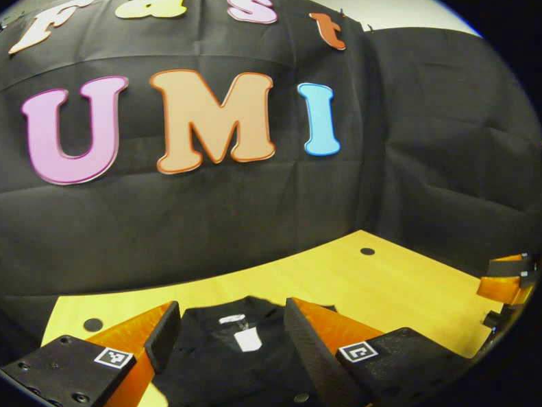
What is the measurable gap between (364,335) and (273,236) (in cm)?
57.4

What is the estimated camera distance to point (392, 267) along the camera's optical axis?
0.542m

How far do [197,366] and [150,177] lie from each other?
18.08 inches

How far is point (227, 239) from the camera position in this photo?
0.582 m

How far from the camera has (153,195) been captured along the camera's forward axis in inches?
18.21

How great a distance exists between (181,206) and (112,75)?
437mm

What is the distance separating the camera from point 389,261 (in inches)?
22.79

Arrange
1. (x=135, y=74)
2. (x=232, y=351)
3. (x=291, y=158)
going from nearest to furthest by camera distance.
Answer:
1. (x=232, y=351)
2. (x=135, y=74)
3. (x=291, y=158)

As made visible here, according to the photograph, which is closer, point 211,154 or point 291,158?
point 211,154

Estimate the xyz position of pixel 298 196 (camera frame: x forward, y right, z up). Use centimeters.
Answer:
(67.0, 8.6, 2.4)

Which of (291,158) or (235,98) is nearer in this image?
(235,98)

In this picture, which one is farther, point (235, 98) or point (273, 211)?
point (273, 211)

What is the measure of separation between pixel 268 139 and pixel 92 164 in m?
0.462

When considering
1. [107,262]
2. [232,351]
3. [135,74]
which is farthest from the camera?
[107,262]

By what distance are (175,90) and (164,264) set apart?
19.99 inches

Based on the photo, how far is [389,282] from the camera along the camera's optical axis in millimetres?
470

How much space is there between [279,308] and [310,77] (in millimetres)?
728

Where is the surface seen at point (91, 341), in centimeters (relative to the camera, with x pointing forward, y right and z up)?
(5.4, -7.8, -7.6)

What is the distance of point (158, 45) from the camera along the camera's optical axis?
366mm

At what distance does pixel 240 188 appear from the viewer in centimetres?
57.0

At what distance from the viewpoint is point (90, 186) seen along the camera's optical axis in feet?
1.230

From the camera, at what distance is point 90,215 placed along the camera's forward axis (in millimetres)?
383

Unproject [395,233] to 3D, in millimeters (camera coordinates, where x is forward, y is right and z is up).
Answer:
(797, 531, -139)
